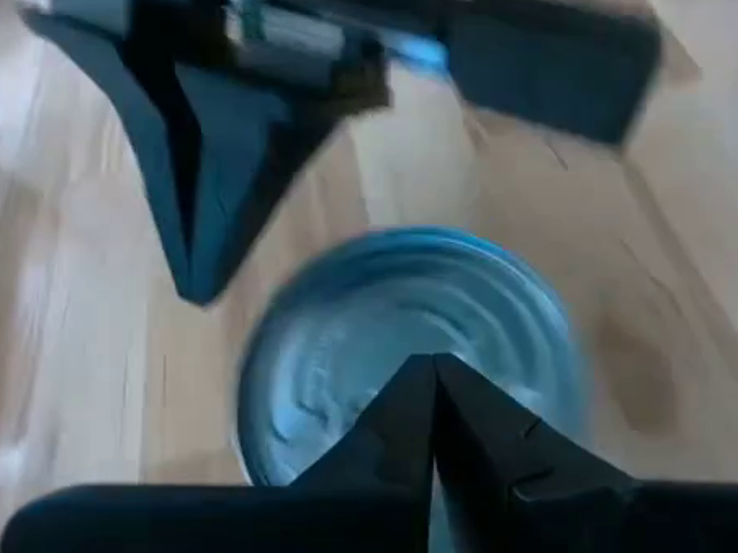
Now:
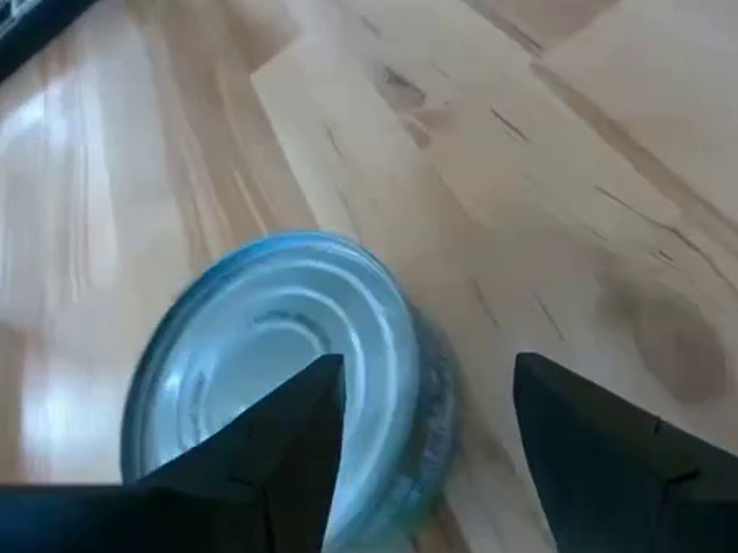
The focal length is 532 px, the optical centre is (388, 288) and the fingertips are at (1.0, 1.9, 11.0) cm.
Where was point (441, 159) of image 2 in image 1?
[489, 162]
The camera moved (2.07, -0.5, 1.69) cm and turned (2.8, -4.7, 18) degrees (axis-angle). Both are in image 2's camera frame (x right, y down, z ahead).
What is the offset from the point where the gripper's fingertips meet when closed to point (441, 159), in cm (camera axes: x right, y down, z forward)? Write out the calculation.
Match in image 1: (489, 162)
Lens distortion: small
Without the rotation = (489, 162) rotated by (-2.8, 4.7, -18) degrees = (492, 155)
Parallax in x = 492 - 441 = 51 px
Pixels from centre = 492 - 388 = 104 px
Depth = (focal length × move right - pixels from centre × move ahead) / parallax = (532 × 2.07 - 104 × 1.69) / 51 = (1101.24 - 175.76) / 51 = 925.48 / 51 = 18.1 cm
Right of the camera = (x - centre x) × depth / focal length = (441 - 388) × 18.1 / 532 = 1.8 cm
Down from the camera = (y - centre y) × depth / focal length = (159 - 288) × 18.1 / 532 = -4.4 cm
From the fingertips = (right, down, depth) - fingertips = (1.8, -4.4, 18.1) - (1.0, 1.9, 11.0) = (0.8, -6.3, 7.1) cm
Would the fingertips close on that exact spot? no
